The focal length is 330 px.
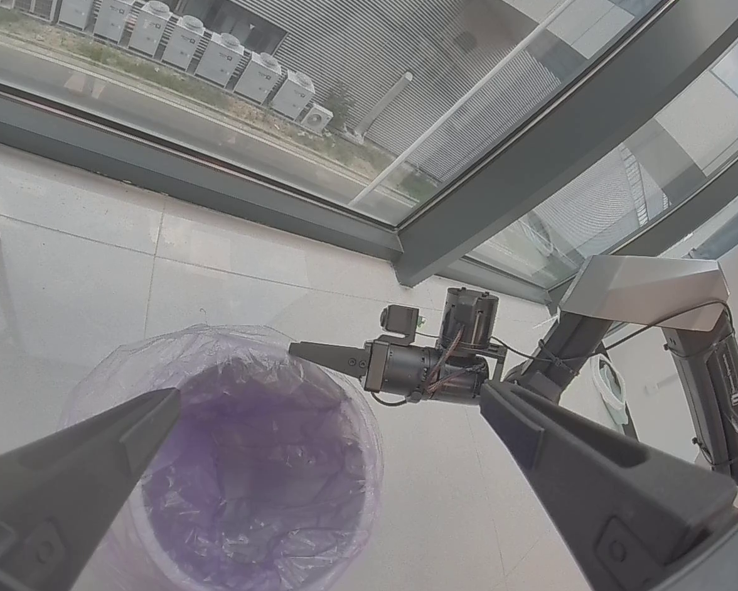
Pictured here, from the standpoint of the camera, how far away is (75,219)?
0.376m

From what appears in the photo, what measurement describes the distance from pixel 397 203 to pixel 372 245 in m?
0.129

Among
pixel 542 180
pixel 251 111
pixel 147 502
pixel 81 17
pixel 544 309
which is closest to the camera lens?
pixel 147 502

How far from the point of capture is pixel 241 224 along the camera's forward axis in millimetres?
618

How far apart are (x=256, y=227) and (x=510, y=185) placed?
0.581m

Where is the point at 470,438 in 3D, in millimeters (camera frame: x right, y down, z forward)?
(270, 380, 842)

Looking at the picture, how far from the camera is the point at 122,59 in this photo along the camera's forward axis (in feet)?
1.097

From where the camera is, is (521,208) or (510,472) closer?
(521,208)

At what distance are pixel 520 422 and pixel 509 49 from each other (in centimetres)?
68.3

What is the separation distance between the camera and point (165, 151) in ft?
1.608

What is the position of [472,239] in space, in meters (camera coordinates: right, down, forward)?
(0.254, -0.130, 0.778)

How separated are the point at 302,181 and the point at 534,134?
0.553 metres

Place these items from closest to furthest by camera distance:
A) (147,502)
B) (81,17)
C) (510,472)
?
1. (147,502)
2. (81,17)
3. (510,472)

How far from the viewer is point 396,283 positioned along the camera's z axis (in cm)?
91.9

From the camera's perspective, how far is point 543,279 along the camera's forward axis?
170.7cm

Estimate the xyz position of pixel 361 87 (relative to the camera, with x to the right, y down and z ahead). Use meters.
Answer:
(-0.005, -0.377, 0.517)

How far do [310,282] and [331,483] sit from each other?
0.446m

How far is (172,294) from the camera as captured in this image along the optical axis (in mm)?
466

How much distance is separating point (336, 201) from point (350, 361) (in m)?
0.553

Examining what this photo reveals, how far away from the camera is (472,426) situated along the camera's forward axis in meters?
0.871

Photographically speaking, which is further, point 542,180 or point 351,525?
point 542,180

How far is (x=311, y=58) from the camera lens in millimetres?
442

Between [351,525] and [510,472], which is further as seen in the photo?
[510,472]
